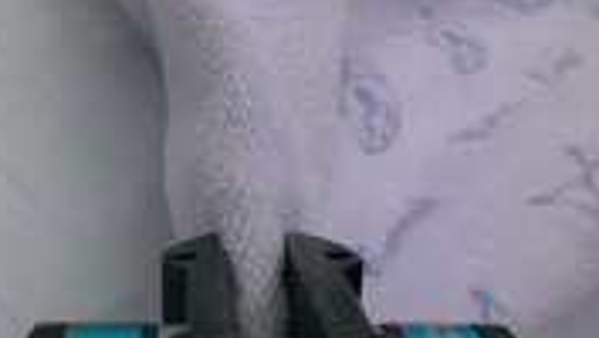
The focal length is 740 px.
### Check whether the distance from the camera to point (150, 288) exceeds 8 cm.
Yes

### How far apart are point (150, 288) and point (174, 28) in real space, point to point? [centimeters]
They're about 4.9 cm apart.

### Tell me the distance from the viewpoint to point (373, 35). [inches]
About 7.9 in.

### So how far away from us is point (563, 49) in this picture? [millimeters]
Looks like 231 mm.

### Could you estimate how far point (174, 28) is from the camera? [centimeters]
Point (174, 28) sits about 13.8 cm away.

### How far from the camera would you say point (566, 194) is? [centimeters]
It's about 17.0 cm away.

